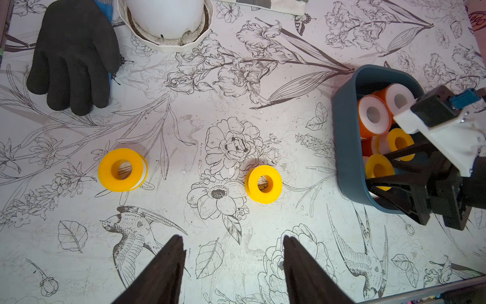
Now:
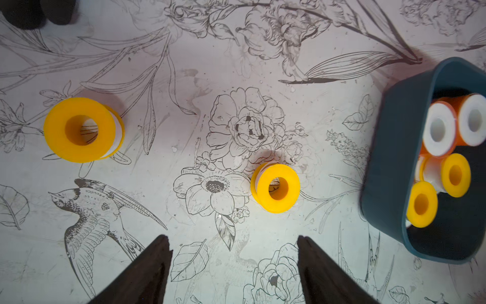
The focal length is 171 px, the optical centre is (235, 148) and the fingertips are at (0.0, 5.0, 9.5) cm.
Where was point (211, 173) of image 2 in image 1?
[213, 184]
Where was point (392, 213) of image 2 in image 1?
[357, 184]
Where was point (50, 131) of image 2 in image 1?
[102, 173]
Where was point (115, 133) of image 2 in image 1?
[143, 167]
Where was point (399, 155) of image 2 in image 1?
[350, 139]
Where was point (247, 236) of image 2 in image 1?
[251, 229]
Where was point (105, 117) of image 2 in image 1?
[136, 158]
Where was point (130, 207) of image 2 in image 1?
[158, 221]
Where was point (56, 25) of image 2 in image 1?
[99, 108]
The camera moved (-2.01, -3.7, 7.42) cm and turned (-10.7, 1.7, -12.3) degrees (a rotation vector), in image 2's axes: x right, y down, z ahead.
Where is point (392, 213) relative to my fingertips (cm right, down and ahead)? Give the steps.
In image 1: (357, 184)
Lens distortion: small
With the camera's turn undone = (357, 184) rotated by (10.7, -1.7, 12.3) degrees = (339, 175)
Disparity in x = 339 - 392 = -53 px
Pixels from centre = 339 - 235 = 104 px
Depth = (focal length * move right - pixels from centre * move ahead) / disparity = (171 * (-2.01) - 104 * 7.42) / (-53) = (-343.71 - 771.68) / (-53) = -1115.39 / (-53) = 21.0 cm
Right of the camera ≈ 19.4 cm
Down from the camera ≈ 7.5 cm
From the fingertips = (right, down, depth) - fingertips = (19.4, 7.5, 21.0) - (0.0, 5.0, 9.5) = (19.4, 2.5, 11.5) cm
Between the fingers? no
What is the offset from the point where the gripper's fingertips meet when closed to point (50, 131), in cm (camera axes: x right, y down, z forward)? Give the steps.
In image 1: (102, 173)
Lens distortion: small
With the camera's turn undone = (102, 173) rotated by (10.7, -1.7, 12.3) degrees = (94, 111)
Disparity in x = 94 - 50 = 44 px
Pixels from centre = 94 - 235 = -141 px
Depth = (focal length * move right - pixels from centre * move ahead) / disparity = (171 * (-2.01) - (-141) * 7.42) / 44 = (-343.71 - (-1046.22)) / 44 = 702.51 / 44 = 16.0 cm
Right of the camera = (x - centre x) * depth / focal length = (50 - 235) * 16.0 / 171 = -17.3 cm
Down from the camera = (y - centre y) * depth / focal length = (131 - 148) * 16.0 / 171 = -1.6 cm
From the fingertips = (right, down, depth) - fingertips = (-17.3, -1.6, 16.0) - (0.0, 5.0, 9.5) = (-17.3, -6.6, 6.5) cm
Between the fingers? no
